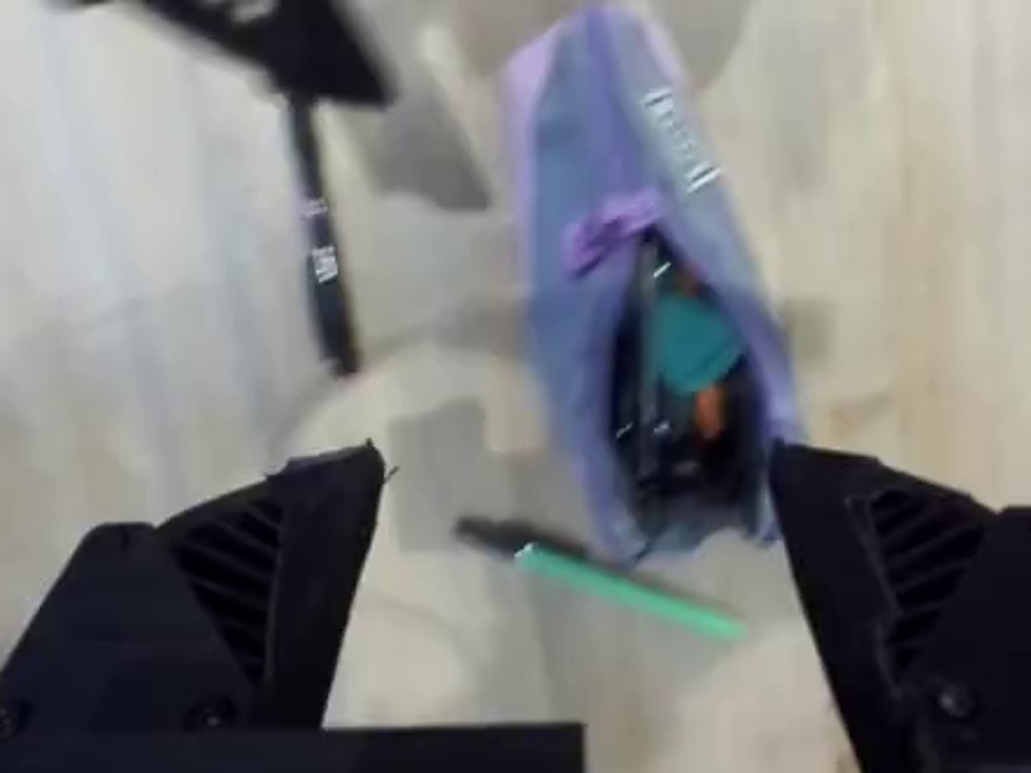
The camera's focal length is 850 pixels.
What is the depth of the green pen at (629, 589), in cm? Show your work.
Actual size: about 14.7 cm
Edges: (459, 520), (741, 635)
Apparent size = sqrt((741 - 459)^2 + (635 - 520)^2) = 305 px
Depth = focal length * actual size / apparent size = 850 * 14.7 / 305 = 41.0 cm
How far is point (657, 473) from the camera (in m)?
0.36
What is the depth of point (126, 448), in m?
0.39
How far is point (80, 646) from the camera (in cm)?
11.8
